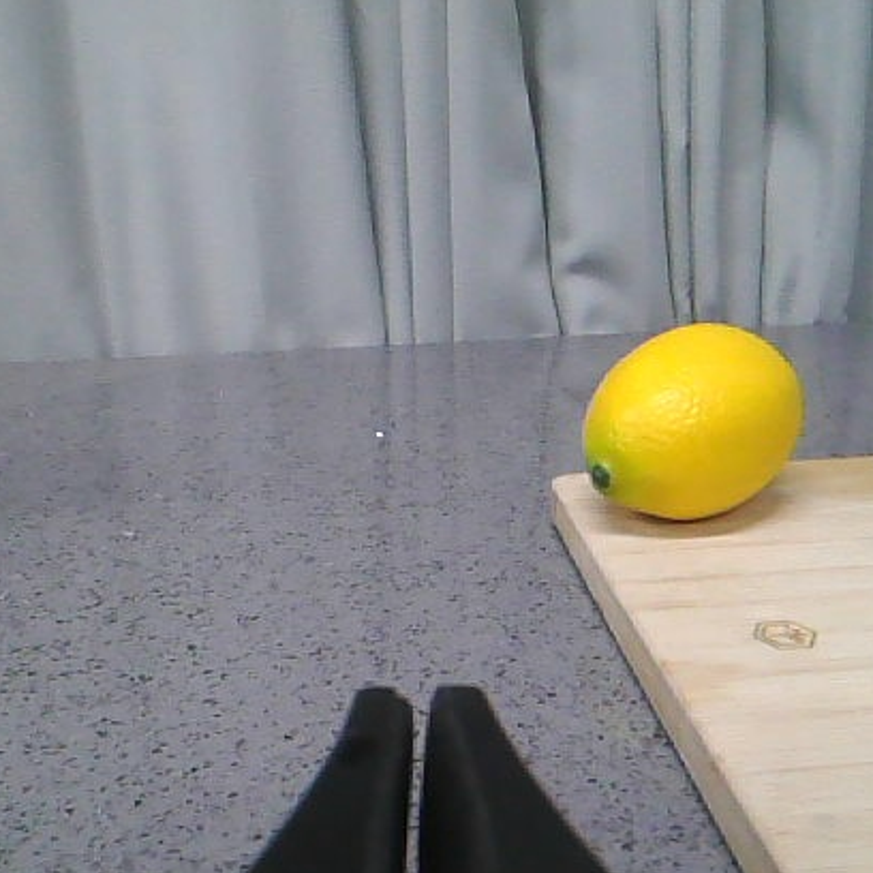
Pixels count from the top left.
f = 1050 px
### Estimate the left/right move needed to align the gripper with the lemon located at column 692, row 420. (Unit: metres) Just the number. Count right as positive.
+0.094

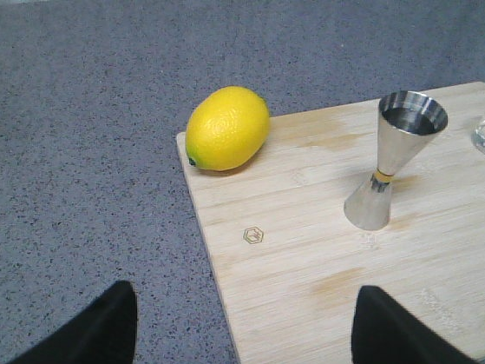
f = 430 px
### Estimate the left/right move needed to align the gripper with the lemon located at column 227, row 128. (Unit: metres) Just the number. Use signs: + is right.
-0.014

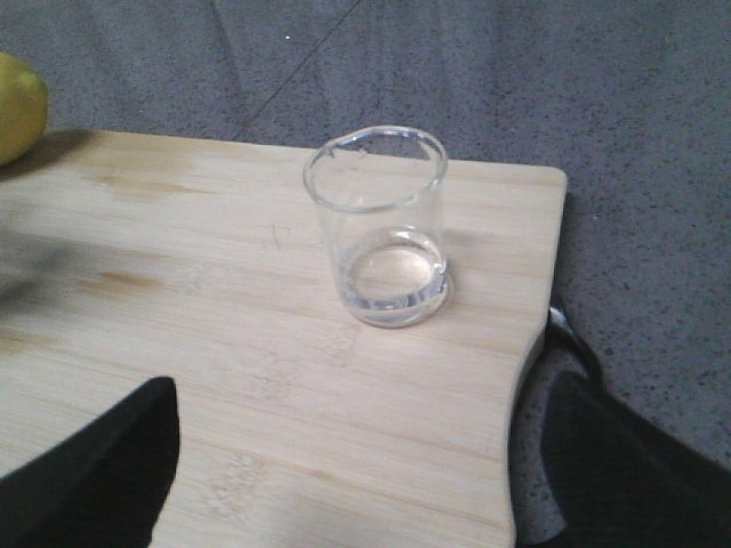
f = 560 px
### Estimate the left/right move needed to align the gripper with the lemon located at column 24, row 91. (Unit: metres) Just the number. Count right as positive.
-0.190

